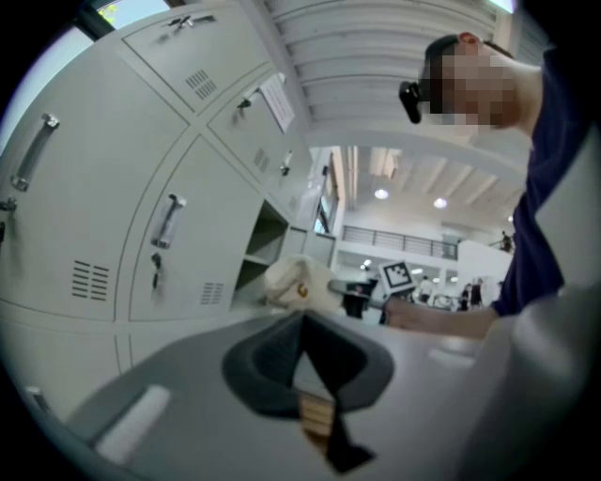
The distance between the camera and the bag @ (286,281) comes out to 0.4 m.
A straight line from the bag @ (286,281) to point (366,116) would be 2.0 m long.
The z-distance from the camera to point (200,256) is 0.3 m.
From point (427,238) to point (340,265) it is 4.2 m.
